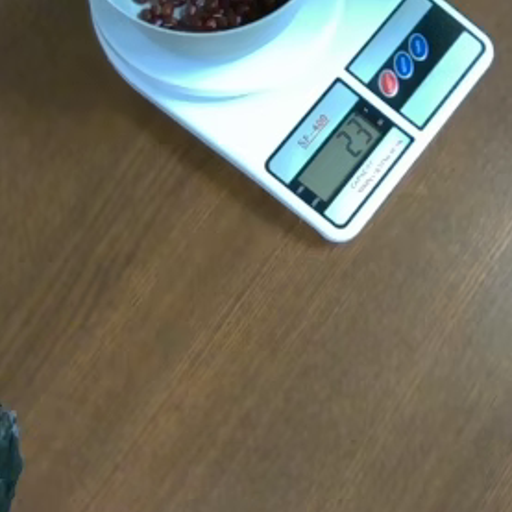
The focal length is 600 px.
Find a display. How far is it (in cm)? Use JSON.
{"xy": [353, 139], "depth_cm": 33.3}
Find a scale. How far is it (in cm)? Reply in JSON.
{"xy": [320, 111], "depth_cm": 33.3}
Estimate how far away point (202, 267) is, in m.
0.335
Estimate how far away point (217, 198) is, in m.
0.344
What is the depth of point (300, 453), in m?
0.315
